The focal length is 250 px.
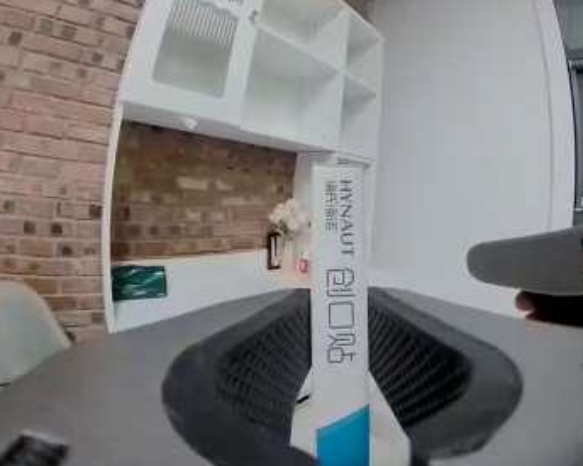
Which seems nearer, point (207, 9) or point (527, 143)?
point (207, 9)

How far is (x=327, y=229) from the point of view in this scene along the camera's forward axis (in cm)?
10.3

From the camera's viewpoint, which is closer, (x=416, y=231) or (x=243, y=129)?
(x=243, y=129)

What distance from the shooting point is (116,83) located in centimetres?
67.7

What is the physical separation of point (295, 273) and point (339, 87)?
0.794 m

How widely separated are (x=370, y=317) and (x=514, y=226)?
125.5 centimetres

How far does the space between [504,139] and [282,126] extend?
3.442 feet

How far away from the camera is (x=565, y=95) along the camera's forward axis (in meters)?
0.615

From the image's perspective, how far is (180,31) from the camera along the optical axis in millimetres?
488

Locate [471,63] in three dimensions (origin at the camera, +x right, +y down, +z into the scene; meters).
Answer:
(0.928, -0.832, 0.907)

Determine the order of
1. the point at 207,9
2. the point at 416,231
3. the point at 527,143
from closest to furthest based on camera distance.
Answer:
the point at 207,9, the point at 527,143, the point at 416,231

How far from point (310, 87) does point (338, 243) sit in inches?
42.46

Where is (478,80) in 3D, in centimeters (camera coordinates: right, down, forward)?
(93.9, -72.2, 90.5)

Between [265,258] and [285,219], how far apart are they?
231 mm

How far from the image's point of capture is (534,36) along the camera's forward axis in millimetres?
634

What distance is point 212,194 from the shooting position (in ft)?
3.279

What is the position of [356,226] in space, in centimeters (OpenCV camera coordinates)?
(2.6, -0.2, 10.2)

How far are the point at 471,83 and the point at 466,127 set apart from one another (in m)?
0.245

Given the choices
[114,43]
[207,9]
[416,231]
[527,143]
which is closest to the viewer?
[207,9]

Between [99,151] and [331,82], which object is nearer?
[99,151]

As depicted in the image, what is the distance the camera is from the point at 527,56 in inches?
27.27

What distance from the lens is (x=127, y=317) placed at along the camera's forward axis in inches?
25.29

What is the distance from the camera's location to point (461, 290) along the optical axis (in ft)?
3.723
